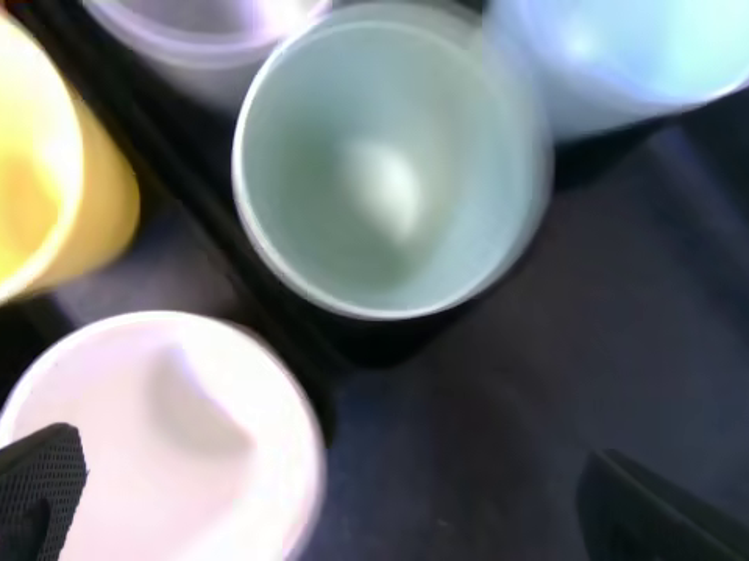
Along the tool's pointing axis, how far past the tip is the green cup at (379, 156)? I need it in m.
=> 0.136 m
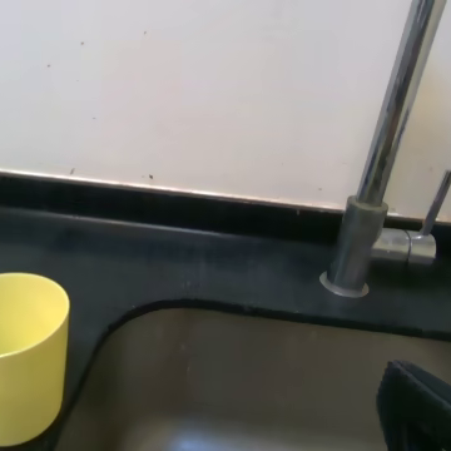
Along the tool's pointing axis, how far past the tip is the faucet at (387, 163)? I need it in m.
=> 0.275 m
